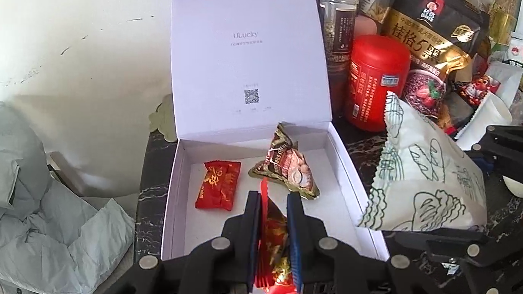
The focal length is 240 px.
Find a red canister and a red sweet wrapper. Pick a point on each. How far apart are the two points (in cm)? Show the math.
Red canister: pixel (380, 59), depth ≈ 31.0 cm
Red sweet wrapper: pixel (218, 187), depth ≈ 29.4 cm
Difference across the image ≈ 29.1 cm
Depth difference = 31.0 − 29.4 = 1.6 cm
Total distance = √(difference across the image² + depth difference²) = √(29.1² + 1.6²) = 29.1 cm
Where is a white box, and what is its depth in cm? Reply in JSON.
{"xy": [246, 30], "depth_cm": 31.4}
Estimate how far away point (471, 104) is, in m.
0.34
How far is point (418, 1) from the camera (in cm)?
32.5
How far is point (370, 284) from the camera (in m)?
0.06
